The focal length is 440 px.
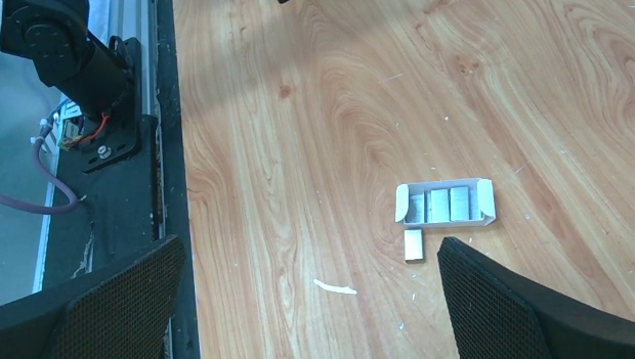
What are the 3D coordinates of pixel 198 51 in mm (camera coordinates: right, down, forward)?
(-140, -150, 524)

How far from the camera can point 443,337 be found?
0.885 ft

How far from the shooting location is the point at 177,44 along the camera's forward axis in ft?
1.793

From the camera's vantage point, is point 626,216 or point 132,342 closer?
point 132,342

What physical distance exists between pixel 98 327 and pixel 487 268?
9.2cm

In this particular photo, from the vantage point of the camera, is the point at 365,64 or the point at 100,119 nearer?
the point at 365,64

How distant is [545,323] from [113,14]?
27.72 inches

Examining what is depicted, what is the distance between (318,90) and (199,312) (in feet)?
0.735

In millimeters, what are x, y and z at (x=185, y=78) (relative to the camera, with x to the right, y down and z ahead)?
(-149, -114, 504)

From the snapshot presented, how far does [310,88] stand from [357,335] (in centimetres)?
23.7

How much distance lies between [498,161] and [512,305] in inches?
9.84

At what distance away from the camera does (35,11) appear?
0.388 metres

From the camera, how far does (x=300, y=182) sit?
371mm

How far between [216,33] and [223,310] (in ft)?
1.116

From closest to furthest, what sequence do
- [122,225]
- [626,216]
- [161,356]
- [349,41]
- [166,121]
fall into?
[626,216] < [161,356] < [122,225] < [349,41] < [166,121]

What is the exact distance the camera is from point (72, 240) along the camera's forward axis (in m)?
0.423

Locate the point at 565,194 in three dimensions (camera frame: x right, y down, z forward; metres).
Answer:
(0.166, 0.010, 0.289)

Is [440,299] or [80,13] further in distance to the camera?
[80,13]

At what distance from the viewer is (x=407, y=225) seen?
1.010 ft

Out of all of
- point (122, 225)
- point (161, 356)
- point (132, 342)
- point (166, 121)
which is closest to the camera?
point (132, 342)

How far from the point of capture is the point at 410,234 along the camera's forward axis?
12.06 inches

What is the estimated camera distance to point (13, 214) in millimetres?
478

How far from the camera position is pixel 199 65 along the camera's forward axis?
19.95 inches
